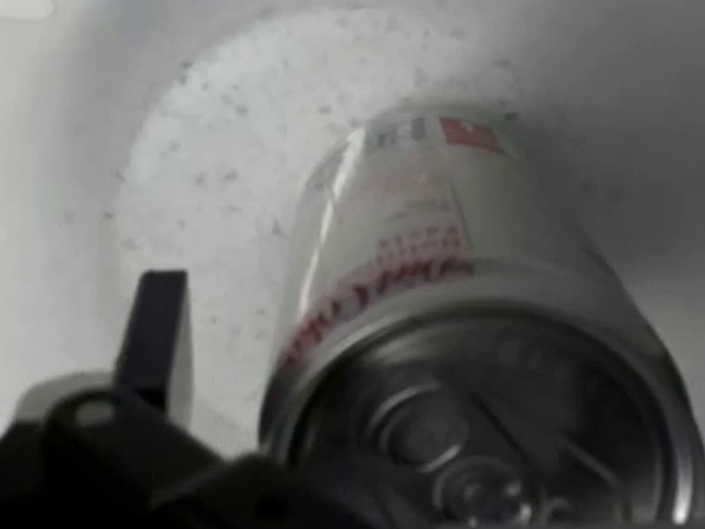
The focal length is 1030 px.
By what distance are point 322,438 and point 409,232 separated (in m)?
0.034

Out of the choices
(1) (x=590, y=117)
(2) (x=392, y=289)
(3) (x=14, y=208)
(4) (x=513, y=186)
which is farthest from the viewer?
(1) (x=590, y=117)

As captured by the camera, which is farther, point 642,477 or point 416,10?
point 416,10

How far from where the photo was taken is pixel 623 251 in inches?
9.11

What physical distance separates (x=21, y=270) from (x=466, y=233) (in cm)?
9.9

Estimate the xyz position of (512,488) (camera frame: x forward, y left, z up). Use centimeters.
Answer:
(14.0, -2.1, -2.9)

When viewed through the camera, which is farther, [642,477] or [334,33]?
[334,33]

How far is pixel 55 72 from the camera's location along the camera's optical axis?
19.6cm

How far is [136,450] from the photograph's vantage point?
4.28 inches

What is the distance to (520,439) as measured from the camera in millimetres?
139

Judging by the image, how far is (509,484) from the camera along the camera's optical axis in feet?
0.458

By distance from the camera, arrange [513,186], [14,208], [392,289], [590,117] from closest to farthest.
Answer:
[392,289] → [513,186] → [14,208] → [590,117]

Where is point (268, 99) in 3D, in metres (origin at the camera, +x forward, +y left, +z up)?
(0.217, 0.018, 0.035)

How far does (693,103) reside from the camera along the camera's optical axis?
22.0 cm

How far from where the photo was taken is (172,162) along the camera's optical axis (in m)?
0.220

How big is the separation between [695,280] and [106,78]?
5.30 inches

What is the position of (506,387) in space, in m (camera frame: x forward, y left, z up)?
(0.137, -0.020, -0.016)

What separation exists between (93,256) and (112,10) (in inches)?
2.11

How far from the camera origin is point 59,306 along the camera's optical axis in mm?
215

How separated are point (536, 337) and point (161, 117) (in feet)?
0.362

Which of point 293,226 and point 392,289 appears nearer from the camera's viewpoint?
point 392,289

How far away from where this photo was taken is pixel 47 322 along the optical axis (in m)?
0.212

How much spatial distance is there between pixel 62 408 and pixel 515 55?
0.133 meters
